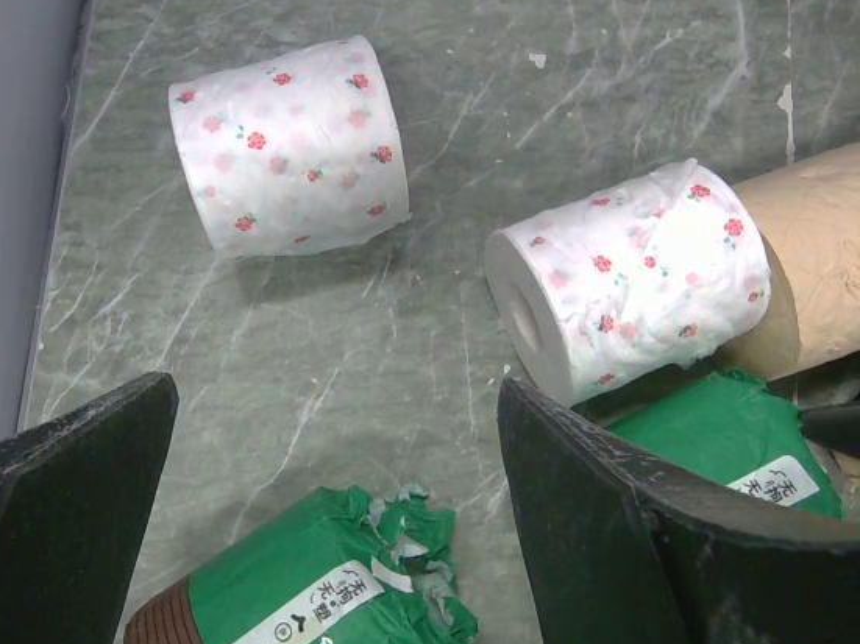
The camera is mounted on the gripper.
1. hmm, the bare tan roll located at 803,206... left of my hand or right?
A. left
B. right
B
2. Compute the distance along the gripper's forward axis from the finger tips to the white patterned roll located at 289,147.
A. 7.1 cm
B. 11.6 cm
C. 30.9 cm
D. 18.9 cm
D
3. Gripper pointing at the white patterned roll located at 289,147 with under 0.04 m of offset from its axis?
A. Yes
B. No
B
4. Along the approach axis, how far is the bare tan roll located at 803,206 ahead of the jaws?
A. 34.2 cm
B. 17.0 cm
B
